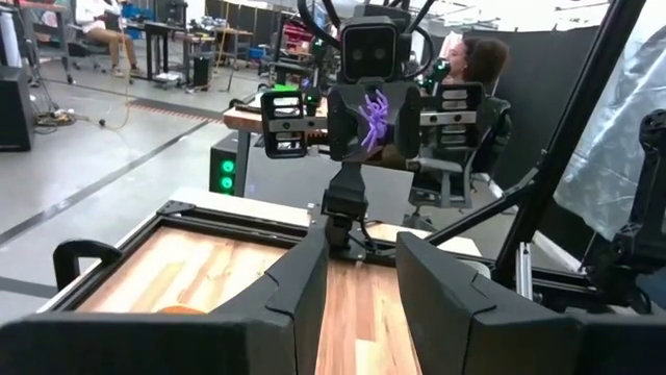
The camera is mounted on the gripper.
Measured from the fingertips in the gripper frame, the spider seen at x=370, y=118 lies 1cm right, 2cm up and 13cm forward.
